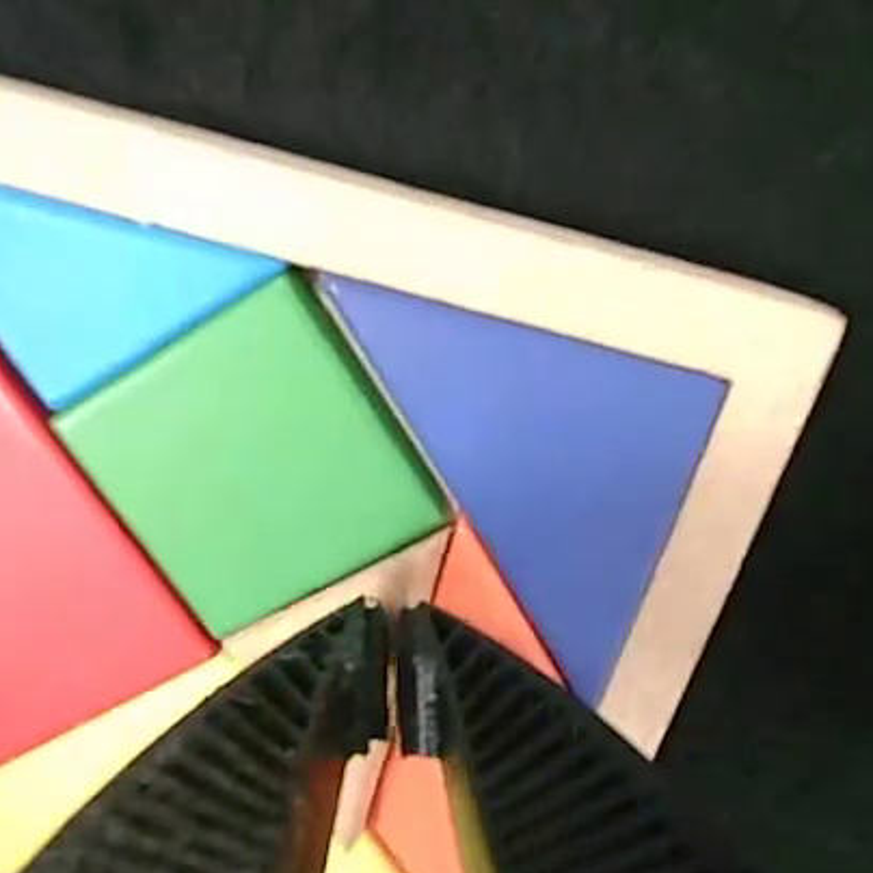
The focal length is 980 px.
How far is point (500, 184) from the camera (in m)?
0.117
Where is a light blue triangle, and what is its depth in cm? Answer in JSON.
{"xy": [57, 260], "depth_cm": 11.7}
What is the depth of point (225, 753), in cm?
10.0
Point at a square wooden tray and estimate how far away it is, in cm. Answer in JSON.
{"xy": [424, 227], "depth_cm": 11.4}
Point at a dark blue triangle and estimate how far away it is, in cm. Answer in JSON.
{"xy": [530, 433], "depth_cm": 12.3}
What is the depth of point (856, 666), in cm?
13.7
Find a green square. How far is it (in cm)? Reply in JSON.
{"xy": [251, 454], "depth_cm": 12.4}
